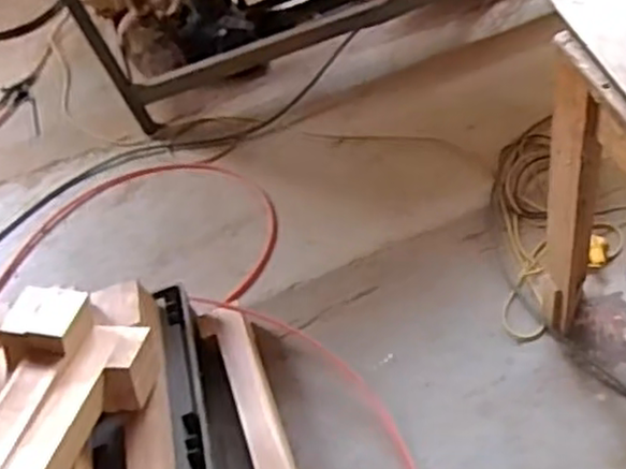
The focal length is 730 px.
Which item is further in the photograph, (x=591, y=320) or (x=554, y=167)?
(x=591, y=320)

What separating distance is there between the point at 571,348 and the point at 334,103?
3.345ft

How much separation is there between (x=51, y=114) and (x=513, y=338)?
1.587 metres

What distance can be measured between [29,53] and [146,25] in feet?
1.828

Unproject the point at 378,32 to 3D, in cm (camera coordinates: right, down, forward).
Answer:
(19.8, -58.6, 217.4)

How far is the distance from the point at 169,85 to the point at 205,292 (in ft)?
2.412

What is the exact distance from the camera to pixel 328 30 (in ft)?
7.239

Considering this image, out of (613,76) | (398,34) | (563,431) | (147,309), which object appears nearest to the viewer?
(613,76)

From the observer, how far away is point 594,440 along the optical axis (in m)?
1.355

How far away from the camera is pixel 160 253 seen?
76.28 inches

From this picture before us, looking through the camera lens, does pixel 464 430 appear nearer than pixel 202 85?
Yes

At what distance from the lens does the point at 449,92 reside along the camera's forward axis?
6.655ft

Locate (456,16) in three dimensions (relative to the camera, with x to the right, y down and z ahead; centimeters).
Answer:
(43.0, -64.6, 217.5)

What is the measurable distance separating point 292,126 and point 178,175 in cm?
33.8

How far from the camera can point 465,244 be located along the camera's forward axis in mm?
1697

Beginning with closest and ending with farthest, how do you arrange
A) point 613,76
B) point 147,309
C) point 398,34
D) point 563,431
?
point 613,76
point 563,431
point 147,309
point 398,34

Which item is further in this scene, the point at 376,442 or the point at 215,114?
the point at 215,114

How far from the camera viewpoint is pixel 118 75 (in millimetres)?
2126

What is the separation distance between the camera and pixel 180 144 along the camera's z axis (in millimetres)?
2188

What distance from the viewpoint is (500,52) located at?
2.106 meters

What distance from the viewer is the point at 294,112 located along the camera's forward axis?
7.087ft

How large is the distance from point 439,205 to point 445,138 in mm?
207

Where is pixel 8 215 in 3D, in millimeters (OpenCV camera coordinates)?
(-824, -46, 2221)
